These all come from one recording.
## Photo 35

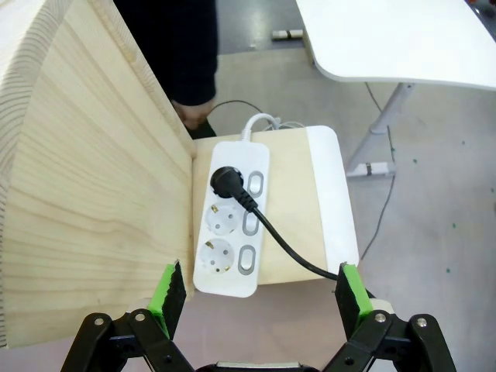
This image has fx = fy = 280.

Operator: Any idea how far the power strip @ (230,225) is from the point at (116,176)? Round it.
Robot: 16 cm
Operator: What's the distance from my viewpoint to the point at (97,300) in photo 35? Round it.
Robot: 13 cm
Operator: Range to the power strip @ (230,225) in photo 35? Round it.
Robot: 31 cm
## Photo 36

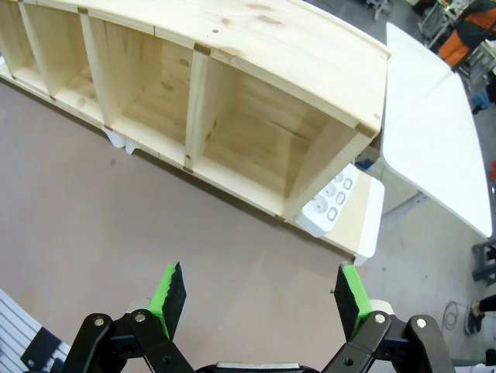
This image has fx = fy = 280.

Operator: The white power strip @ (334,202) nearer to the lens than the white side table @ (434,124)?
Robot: yes
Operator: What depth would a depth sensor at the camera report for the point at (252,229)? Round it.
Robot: 56 cm
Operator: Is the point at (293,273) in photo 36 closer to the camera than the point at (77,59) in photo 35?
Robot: no
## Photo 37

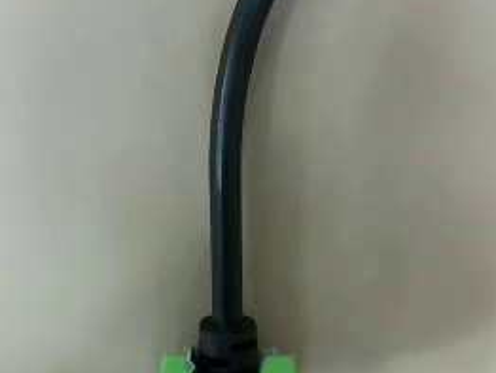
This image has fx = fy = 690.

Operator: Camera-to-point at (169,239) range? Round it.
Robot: 15 cm
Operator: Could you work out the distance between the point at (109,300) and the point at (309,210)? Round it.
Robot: 5 cm
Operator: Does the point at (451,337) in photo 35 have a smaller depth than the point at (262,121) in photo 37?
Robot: no
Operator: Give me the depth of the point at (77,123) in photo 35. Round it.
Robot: 13 cm
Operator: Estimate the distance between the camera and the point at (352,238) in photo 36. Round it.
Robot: 54 cm
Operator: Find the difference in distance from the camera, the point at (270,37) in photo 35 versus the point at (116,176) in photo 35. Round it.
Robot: 149 cm
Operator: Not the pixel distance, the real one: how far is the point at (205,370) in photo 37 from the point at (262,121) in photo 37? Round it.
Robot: 5 cm
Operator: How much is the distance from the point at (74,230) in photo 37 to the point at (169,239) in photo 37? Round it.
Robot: 2 cm
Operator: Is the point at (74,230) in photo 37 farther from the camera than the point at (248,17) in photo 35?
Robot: no
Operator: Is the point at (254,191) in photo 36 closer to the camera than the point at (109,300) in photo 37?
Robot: no
